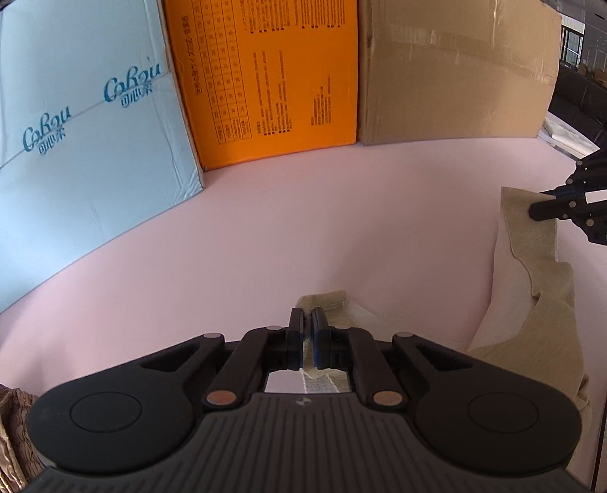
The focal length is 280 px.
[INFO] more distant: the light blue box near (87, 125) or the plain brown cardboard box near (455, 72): The plain brown cardboard box.
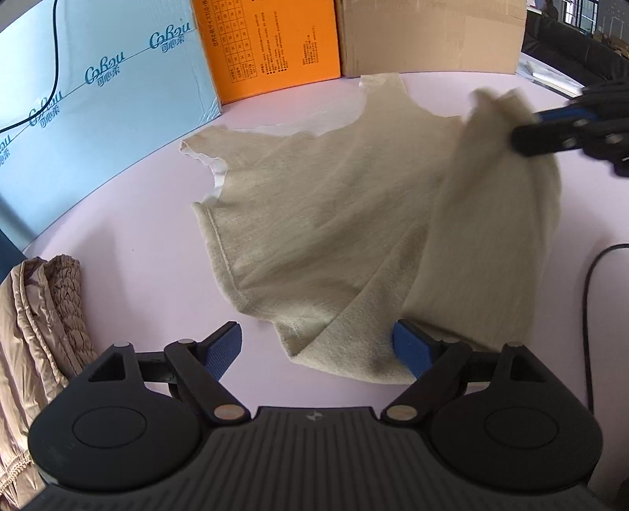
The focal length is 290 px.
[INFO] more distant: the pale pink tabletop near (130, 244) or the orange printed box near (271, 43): The orange printed box.
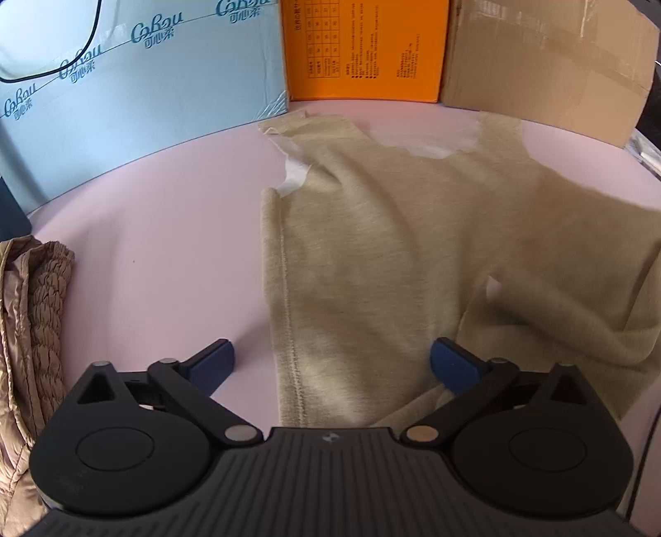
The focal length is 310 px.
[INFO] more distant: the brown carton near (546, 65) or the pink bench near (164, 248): The brown carton.
